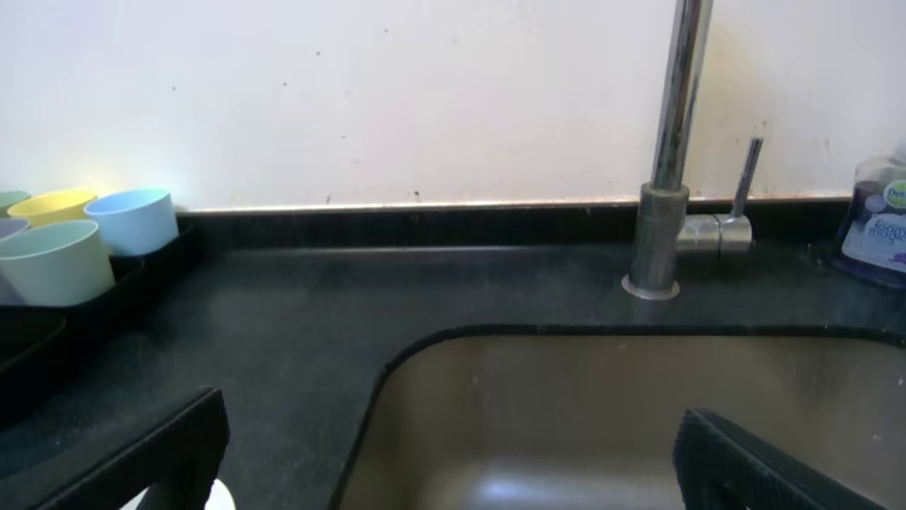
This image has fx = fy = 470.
> In photo terms, if a rope tied to the green cup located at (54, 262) is pulled leftwards, does the green cup move toward the centre or away from the centre?
away from the centre
> Sideways bump of the green cup with the gripper: trailing edge is left or right, camera view?
right
> Suppose you trimmed away the right half of the picture. Would most of the faucet remain?
no
> Holding the faucet still, which way must the gripper be shifted, left or right as the camera sees it, to end up at the faucet?
right
